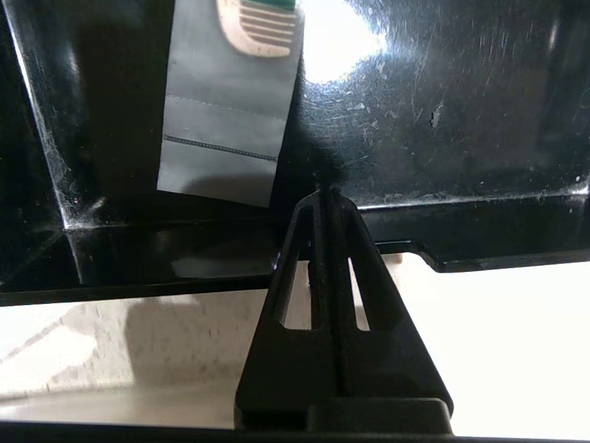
[request] So how far is the comb at column 260, row 27 from point column 89, row 90? [cm] Just the number.
[reply] 6.2
[request] Need depth of the comb at column 260, row 27 from the camera. [cm] Just the number.
[reply] 13.4
[request] From point column 72, row 397, how far is point column 512, row 26? [cm] Just the number.
[reply] 22.5
